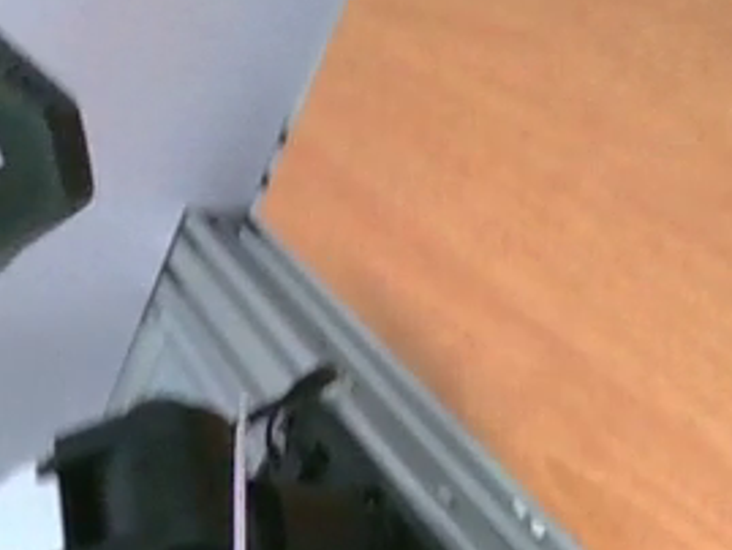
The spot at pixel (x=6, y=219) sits 6 in from the camera.
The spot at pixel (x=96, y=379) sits 30 in from the camera.
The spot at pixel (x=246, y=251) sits 26 in from the camera.
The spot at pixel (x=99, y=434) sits 16 in from the camera.
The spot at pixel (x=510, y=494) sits 17 in from the camera.
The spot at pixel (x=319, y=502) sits 18 in from the camera.
